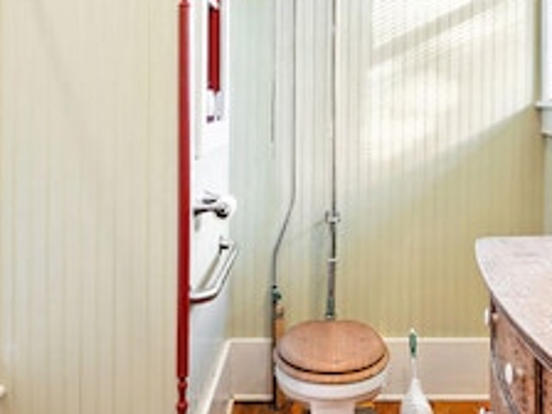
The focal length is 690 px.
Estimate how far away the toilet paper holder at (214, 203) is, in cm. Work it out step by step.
Edge pixels: (192, 203), (237, 206)
True span ≈ 12.8 cm
Apparent span = √((237 − 192)² + (206 − 203)²) = 45 px
Distance = focal length × true span ÷ apparent span = 690 × 12.8 ÷ 45 = 196.3 cm
